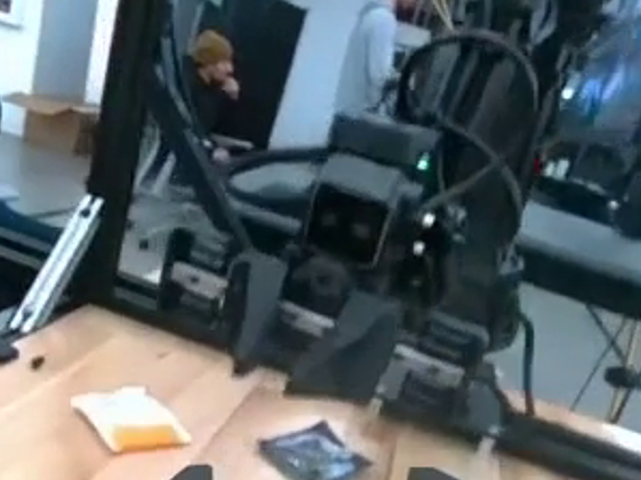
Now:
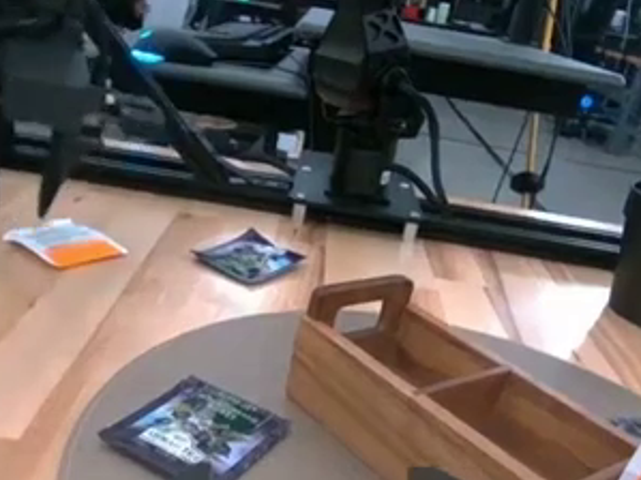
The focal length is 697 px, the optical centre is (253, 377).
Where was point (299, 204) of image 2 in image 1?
[376, 398]
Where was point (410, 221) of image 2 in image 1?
[488, 436]
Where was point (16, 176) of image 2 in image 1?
[110, 320]
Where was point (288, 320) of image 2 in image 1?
out of view
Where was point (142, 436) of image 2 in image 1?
out of view
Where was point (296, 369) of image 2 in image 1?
out of view
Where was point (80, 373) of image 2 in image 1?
out of view
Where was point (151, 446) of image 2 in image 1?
out of view
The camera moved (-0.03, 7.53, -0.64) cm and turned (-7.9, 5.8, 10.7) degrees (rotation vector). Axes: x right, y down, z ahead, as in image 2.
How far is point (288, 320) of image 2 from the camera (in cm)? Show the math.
Match in image 1: out of view, so can't triangulate
Depth by eye: about 46.9 cm
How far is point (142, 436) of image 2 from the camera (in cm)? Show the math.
Match in image 1: out of view, so can't triangulate
Depth by eye: about 33.2 cm
